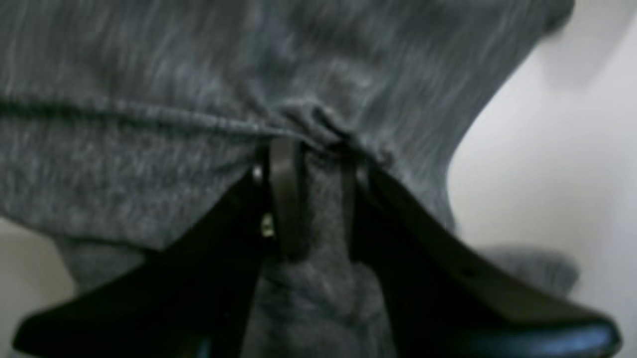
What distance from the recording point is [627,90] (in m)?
0.178

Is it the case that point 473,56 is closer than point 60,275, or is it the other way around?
point 60,275

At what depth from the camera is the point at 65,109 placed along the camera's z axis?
0.294ft

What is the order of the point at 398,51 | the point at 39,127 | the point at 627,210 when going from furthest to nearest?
the point at 627,210 → the point at 398,51 → the point at 39,127

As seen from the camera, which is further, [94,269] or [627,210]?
[627,210]

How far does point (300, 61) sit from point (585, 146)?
0.191 metres

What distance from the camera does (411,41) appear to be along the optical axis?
117 millimetres

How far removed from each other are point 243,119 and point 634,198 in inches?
11.16

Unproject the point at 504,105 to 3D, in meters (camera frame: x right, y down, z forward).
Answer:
(0.100, -0.040, 0.146)

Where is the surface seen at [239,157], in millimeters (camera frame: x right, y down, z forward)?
(-31, -8, 105)

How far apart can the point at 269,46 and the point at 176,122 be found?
0.044m

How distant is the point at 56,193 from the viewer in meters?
0.093

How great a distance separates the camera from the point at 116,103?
92 millimetres

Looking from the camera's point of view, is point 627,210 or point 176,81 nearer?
point 176,81

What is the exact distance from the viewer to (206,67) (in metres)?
0.098

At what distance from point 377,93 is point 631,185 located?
222 mm

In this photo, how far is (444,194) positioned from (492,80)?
6.0 centimetres

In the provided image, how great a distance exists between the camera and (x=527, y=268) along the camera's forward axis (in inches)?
6.75

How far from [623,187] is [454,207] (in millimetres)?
154

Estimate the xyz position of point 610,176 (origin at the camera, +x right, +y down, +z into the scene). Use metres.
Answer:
(0.202, -0.002, 0.186)

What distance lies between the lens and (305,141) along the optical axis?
0.107m

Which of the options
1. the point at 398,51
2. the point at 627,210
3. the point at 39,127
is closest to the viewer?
the point at 39,127

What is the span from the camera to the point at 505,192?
0.156 metres
